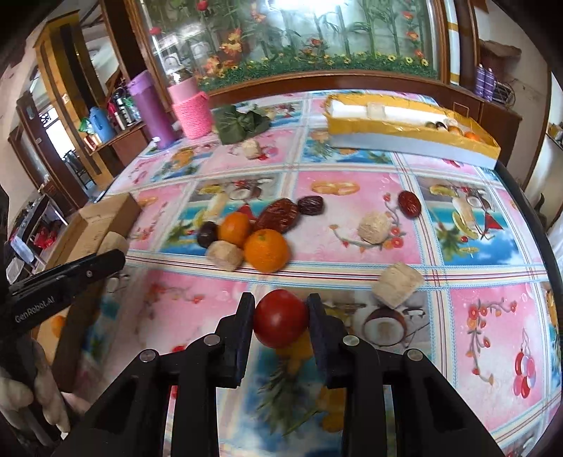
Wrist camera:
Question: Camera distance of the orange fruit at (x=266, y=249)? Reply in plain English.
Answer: I'd say 16.2cm.

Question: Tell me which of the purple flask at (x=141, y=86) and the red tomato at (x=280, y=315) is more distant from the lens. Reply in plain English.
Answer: That's the purple flask.

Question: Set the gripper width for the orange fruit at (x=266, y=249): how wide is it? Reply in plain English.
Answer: 3.5cm

